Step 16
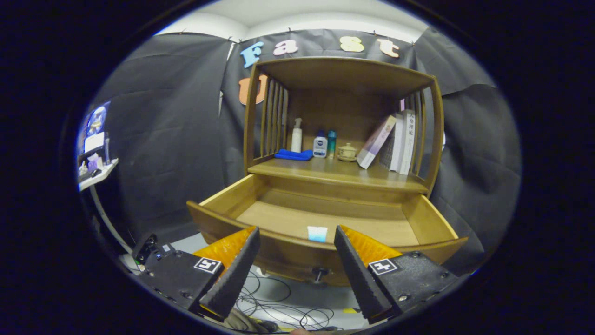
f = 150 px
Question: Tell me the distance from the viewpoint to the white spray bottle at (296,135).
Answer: 26.1 inches

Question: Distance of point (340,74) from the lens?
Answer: 15.7 inches

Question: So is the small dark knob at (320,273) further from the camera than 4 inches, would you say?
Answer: Yes

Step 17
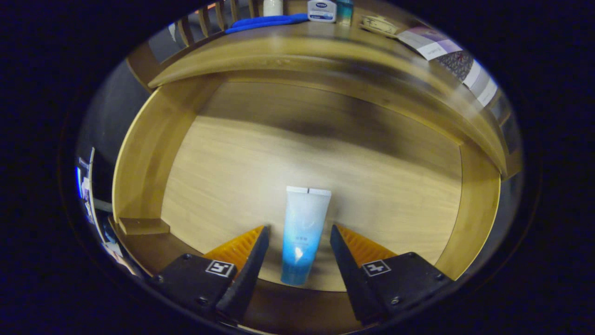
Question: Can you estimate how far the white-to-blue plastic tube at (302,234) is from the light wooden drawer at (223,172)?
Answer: 5.0 inches

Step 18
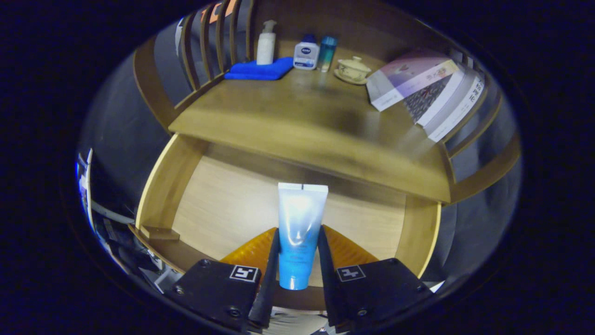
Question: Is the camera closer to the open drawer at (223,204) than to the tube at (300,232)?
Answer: No

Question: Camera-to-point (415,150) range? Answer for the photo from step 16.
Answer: 16.1 inches

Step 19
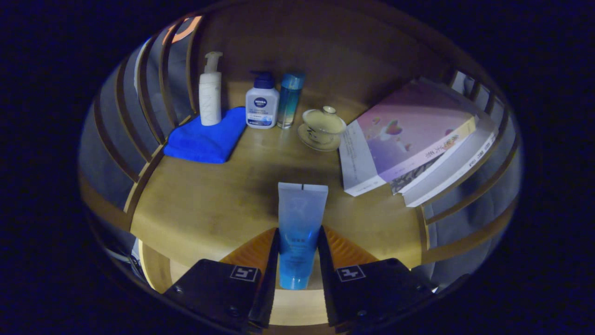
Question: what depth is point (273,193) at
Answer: 8.1 inches

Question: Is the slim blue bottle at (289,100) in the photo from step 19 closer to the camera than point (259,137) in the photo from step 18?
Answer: No

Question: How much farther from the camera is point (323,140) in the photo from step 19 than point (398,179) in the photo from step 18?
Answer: 3.0 inches

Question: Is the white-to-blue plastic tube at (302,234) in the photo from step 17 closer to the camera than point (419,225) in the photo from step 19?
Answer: Yes

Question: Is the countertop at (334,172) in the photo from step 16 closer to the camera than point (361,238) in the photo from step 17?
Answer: No

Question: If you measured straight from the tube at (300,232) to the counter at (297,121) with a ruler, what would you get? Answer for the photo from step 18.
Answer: 6.5 inches

